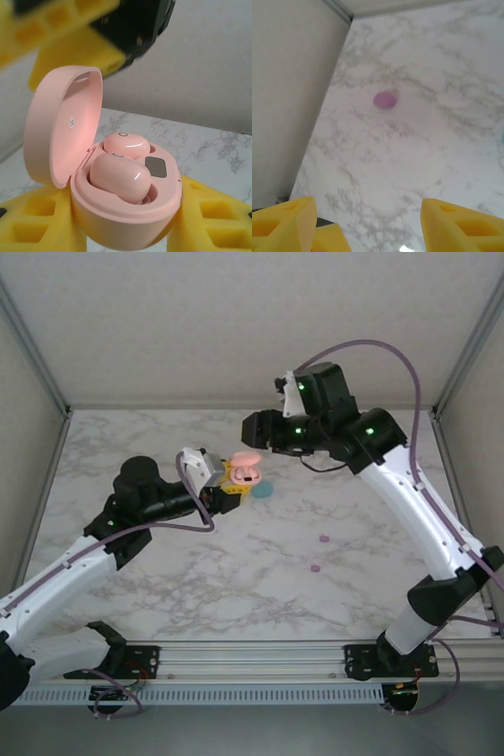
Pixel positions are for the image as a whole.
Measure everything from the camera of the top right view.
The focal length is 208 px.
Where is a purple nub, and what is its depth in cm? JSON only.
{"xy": [385, 99], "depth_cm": 53.2}
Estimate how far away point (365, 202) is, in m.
0.522
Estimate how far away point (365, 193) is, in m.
0.529
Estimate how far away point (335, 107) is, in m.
0.686
